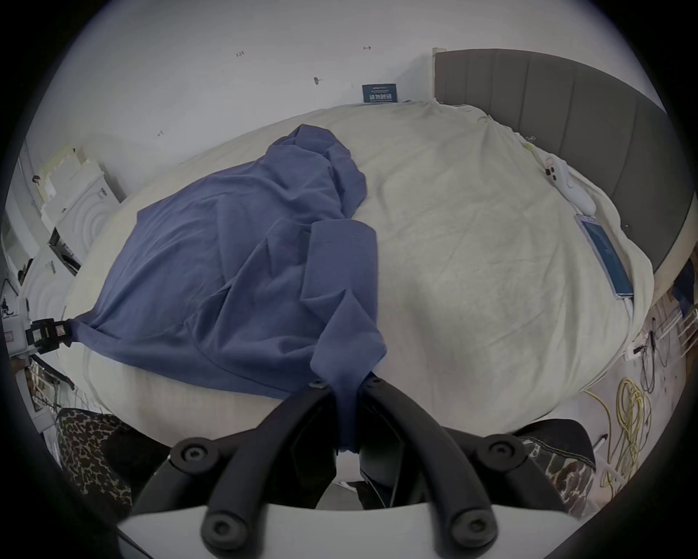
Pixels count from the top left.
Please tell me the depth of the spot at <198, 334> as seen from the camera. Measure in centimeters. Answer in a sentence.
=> In camera coordinates, the spot at <198, 334> has a depth of 15.2 cm.
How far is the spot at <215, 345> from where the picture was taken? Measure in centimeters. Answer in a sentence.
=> Relative to the camera, the spot at <215, 345> sits at a depth of 14.1 cm.
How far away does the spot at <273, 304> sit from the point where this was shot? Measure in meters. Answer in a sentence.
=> Looking through the camera, the spot at <273, 304> is about 0.159 m away.
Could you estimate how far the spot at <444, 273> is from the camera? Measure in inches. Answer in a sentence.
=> The depth of the spot at <444, 273> is 6.7 in.
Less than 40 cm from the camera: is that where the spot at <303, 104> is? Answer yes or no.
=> no
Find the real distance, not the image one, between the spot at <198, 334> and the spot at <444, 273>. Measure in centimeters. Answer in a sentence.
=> The spot at <198, 334> and the spot at <444, 273> are 22.9 cm apart.
